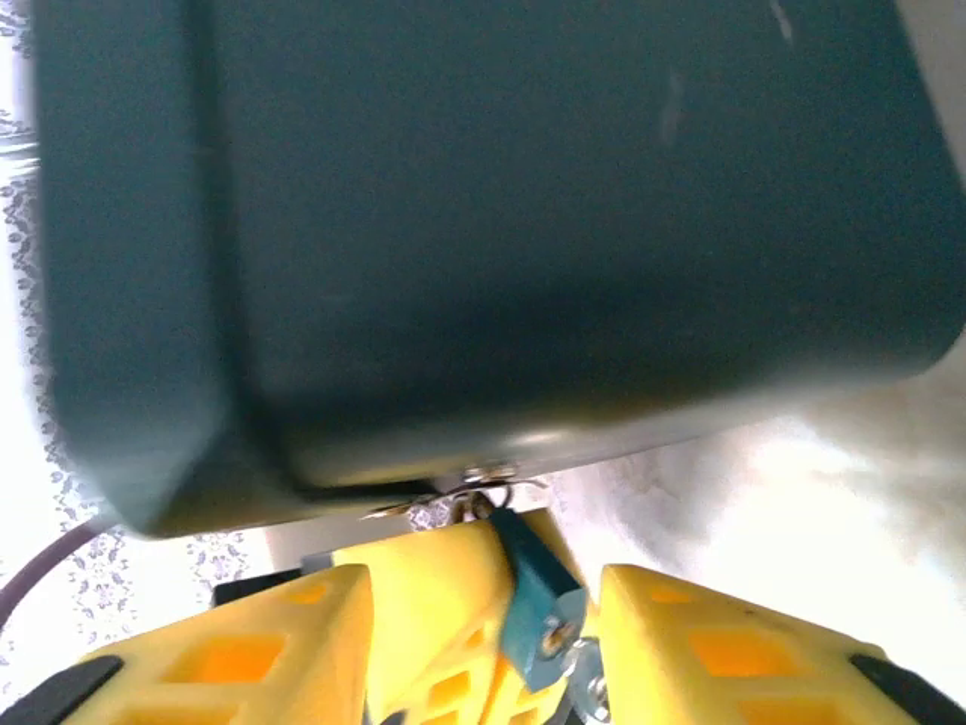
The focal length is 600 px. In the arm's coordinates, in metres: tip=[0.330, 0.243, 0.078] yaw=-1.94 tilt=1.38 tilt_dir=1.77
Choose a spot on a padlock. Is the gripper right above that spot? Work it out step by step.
Padlock: at (532, 592)
Going straight down, the gripper lands at: (869, 498)
Error right in the image ≈ 0.000 m
Error up in the image ≈ -0.013 m
Image right, in the arm's axes = (cos(yaw), sin(yaw)) = (cos(-1.94), sin(-1.94)) = (-0.361, -0.933)
Image up, in the arm's axes = (-sin(yaw), cos(yaw)) = (0.933, -0.361)
Move = error right × image right + error up × image up = 0.000 × (-0.361, -0.933) + (-0.013) × (0.933, -0.361) = (-0.012, 0.005) m
Target = tip + move = (0.330, 0.243) + (-0.012, 0.005) = (0.318, 0.248) m
Distance to move = √((-0.012)² + 0.005²) = 0.013 m
Lined up (within 0.02 m)? 0.013 < 0.02, so yes
